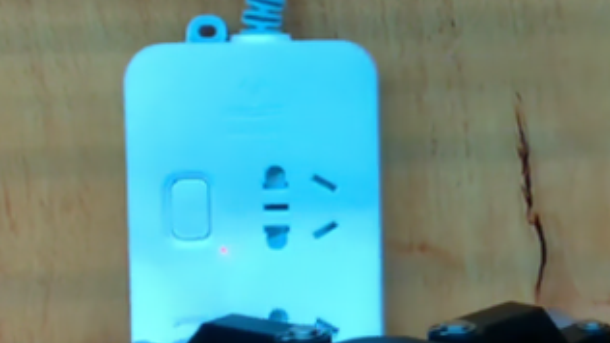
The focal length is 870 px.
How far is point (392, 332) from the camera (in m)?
0.288
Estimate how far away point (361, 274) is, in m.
0.256
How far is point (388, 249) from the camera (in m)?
0.287
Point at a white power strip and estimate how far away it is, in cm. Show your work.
Location: (251, 106)
Edge pixels: (127, 181), (378, 174)
Span in pixels = √((378 − 127)² + (181 − 174)²) = 251 px
Actual span ≈ 7.3 cm
Distance from the camera = focal length × actual span / span in pixels = 870 × 7.3 / 251 = 25.3 cm
